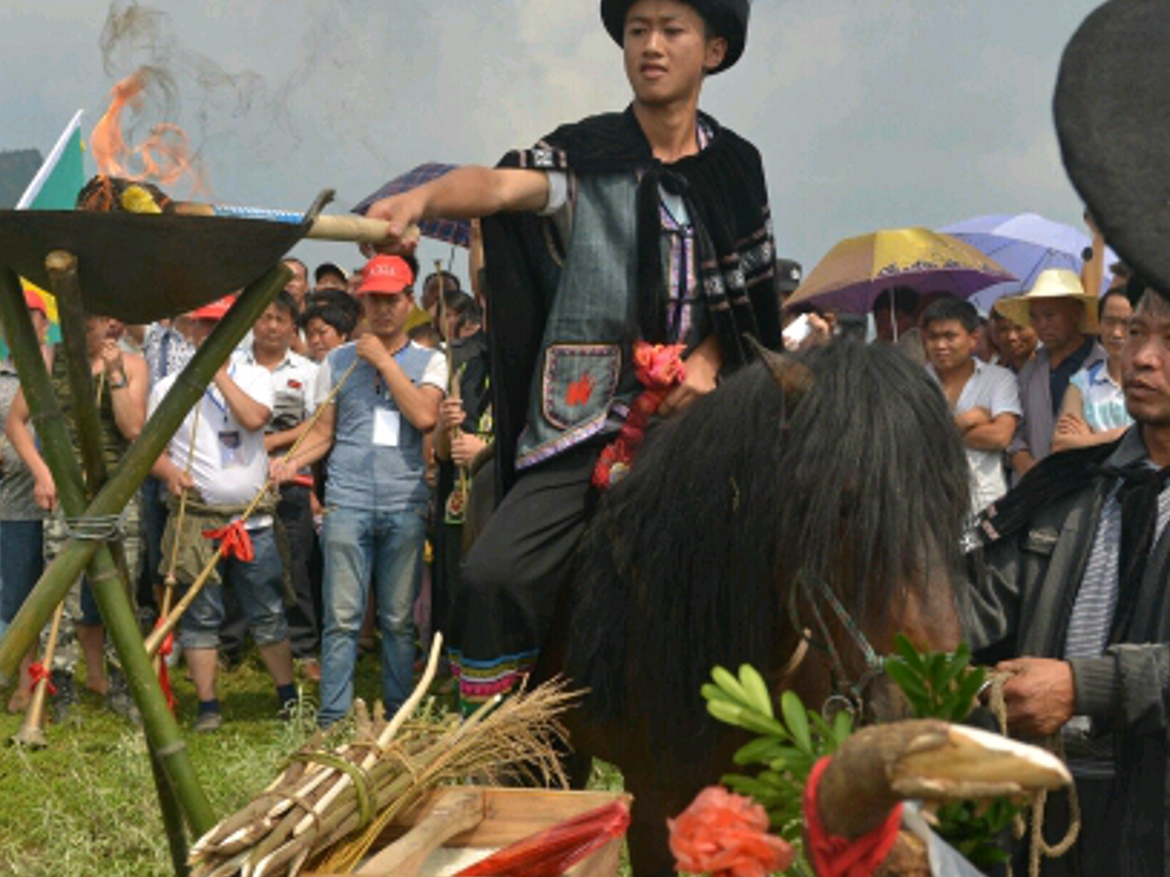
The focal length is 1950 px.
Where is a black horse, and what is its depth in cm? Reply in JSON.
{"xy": [757, 567], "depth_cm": 261.2}
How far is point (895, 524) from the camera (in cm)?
242.2
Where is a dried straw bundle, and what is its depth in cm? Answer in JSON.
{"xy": [366, 792], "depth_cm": 204.3}
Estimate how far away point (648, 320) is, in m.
3.193
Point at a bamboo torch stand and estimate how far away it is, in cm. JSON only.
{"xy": [142, 665], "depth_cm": 211.6}
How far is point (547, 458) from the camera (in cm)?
320.4
